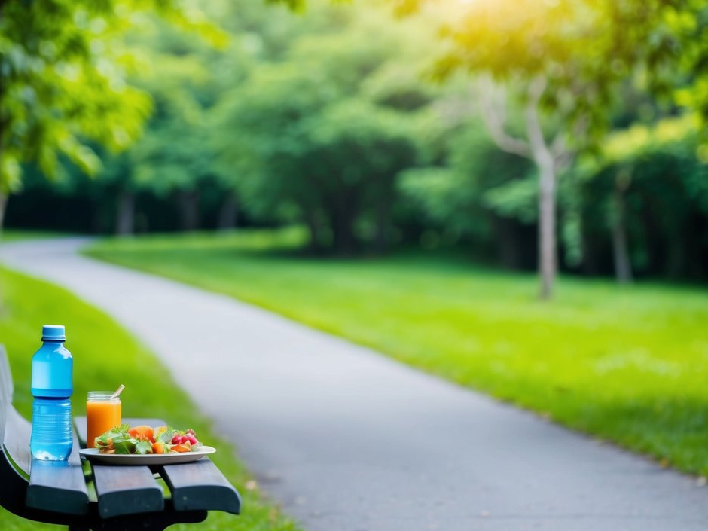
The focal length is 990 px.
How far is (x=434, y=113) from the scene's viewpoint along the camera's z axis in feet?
104

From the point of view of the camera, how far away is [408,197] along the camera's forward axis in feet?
119

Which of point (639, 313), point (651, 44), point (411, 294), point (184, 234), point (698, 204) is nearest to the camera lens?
point (651, 44)

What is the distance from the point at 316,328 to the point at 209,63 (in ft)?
113

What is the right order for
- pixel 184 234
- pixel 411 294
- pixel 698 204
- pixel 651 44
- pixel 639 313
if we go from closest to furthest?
pixel 651 44 < pixel 639 313 < pixel 411 294 < pixel 698 204 < pixel 184 234

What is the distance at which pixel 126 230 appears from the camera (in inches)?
1965

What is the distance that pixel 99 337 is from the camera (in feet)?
41.9

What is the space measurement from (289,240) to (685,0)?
118ft

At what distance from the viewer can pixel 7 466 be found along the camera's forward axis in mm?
3403

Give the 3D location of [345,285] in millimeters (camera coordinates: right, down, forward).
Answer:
(-206, 462, 23501)

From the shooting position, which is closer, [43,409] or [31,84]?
[43,409]

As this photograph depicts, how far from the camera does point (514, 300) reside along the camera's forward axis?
20644 millimetres

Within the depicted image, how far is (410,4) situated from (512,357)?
4.94m

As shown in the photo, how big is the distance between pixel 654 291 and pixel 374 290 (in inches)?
261

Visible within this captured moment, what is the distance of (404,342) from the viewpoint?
13754mm

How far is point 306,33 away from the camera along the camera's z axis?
151ft

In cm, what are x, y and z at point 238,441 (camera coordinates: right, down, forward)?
(-88, 134, 753)

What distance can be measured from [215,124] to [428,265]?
29.8 feet

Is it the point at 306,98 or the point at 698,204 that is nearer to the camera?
the point at 698,204

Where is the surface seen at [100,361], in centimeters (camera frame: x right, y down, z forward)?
(-276, 104, 1074)

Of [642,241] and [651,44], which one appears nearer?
[651,44]

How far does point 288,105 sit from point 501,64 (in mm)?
24405

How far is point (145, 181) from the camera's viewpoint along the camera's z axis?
1732 inches
